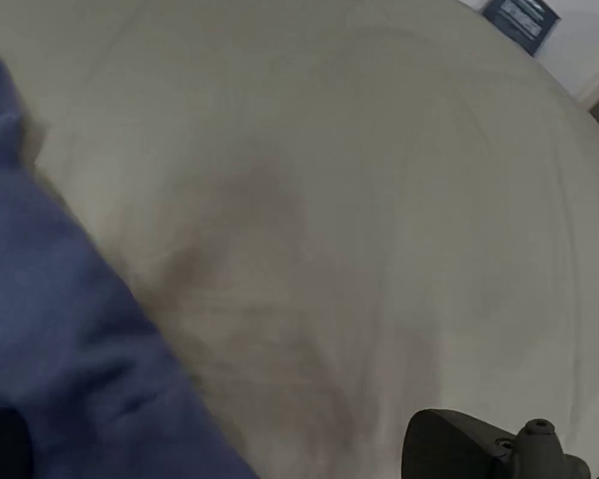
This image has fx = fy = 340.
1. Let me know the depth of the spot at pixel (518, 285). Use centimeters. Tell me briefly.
Measured from the camera, the spot at pixel (518, 285) is 23.8 cm away.
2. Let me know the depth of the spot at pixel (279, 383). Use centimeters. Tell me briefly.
Measured from the camera, the spot at pixel (279, 383) is 13.9 cm away.
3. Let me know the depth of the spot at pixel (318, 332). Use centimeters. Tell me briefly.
Measured from the camera, the spot at pixel (318, 332) is 15.6 cm away.
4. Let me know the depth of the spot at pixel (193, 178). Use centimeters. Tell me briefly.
Measured from the camera, the spot at pixel (193, 178) is 16.5 cm away.
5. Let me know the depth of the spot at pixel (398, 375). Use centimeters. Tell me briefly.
Measured from the camera, the spot at pixel (398, 375) is 16.4 cm away.
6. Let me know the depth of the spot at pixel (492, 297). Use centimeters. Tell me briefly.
Measured from the camera, the spot at pixel (492, 297) is 21.8 cm away.
